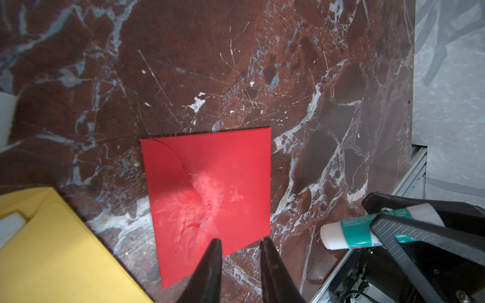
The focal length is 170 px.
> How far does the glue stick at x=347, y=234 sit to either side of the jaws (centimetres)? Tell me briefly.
About 9.4 centimeters to the right.
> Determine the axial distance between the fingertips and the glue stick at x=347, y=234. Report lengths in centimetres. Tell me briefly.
Still 4.1 centimeters.
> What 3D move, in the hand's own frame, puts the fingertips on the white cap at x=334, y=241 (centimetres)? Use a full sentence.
Move 8.5 centimeters to the right, 5.2 centimeters down and 4.2 centimeters forward.
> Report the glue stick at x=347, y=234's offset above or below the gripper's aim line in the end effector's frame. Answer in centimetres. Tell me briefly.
You'd move 4.2 centimeters down.
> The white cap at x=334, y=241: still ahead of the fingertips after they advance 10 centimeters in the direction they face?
no
